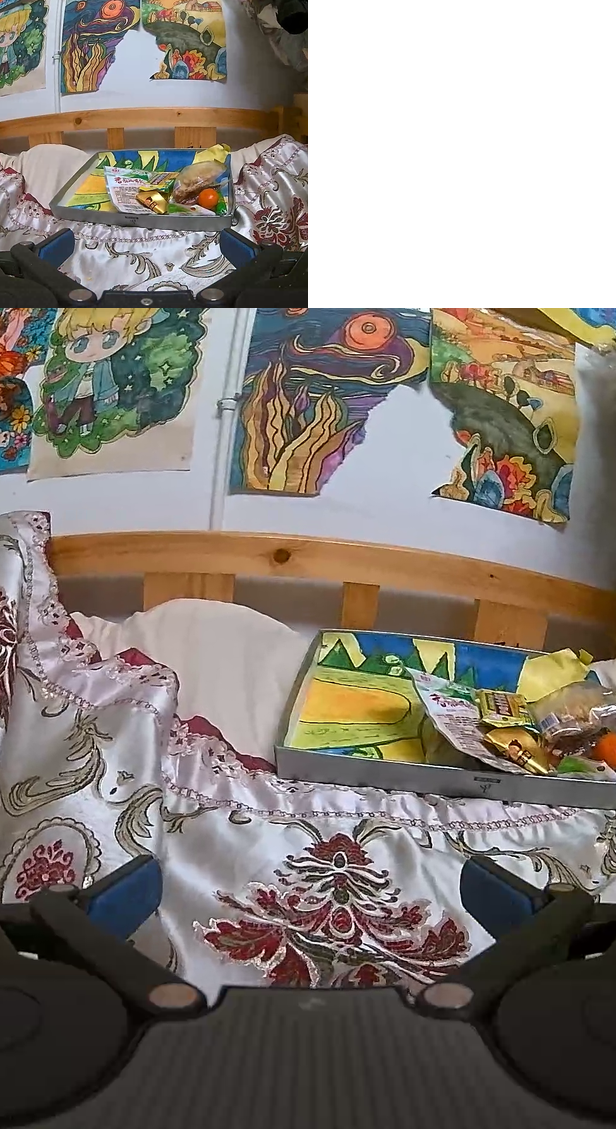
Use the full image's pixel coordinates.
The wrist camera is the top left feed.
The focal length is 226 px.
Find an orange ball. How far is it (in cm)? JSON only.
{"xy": [208, 197], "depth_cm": 33.6}
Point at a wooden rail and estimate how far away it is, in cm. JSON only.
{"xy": [144, 118], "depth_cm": 59.0}
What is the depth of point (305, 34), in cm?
31.7
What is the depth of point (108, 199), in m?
0.47
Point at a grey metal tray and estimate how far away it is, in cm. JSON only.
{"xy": [144, 220], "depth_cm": 36.5}
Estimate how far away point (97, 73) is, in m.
0.62
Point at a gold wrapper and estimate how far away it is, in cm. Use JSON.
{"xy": [151, 199], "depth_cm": 37.0}
